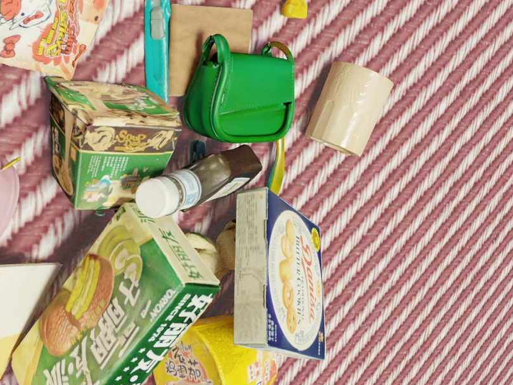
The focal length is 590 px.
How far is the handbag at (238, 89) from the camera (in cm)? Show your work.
Endpoints: (184, 96), (294, 96)
Actual size ~ 12.6 cm
Size in the image = 294 - 184 = 110 px
Distance from the camera = focal length * actual size / size in the image = 590 * 12.6 / 110 = 67.6 cm
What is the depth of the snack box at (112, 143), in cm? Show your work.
Endpoints: (50, 130), (181, 130)
Actual size ~ 13.2 cm
Size in the image = 181 - 50 = 131 px
Distance from the camera = focal length * actual size / size in the image = 590 * 13.2 / 131 = 59.5 cm
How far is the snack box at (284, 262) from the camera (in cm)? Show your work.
Endpoints: (270, 190), (270, 351)
Actual size ~ 19.9 cm
Size in the image = 351 - 190 = 161 px
Distance from the camera = focal length * actual size / size in the image = 590 * 19.9 / 161 = 72.9 cm
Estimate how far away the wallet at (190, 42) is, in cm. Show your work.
Endpoints: (182, 4), (182, 96)
Actual size ~ 10.6 cm
Size in the image = 96 - 4 = 92 px
Distance from the camera = focal length * actual size / size in the image = 590 * 10.6 / 92 = 68.0 cm
